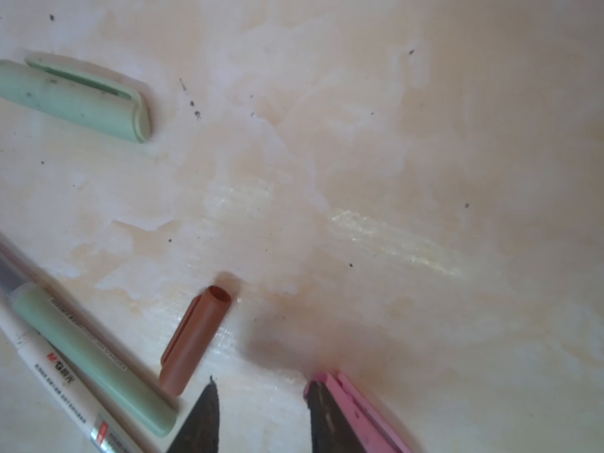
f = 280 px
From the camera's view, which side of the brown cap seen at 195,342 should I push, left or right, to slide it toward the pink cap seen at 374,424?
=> left
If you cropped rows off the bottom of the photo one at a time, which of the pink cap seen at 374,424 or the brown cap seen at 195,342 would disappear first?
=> the pink cap
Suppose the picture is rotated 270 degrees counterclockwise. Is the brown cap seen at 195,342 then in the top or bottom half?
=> top
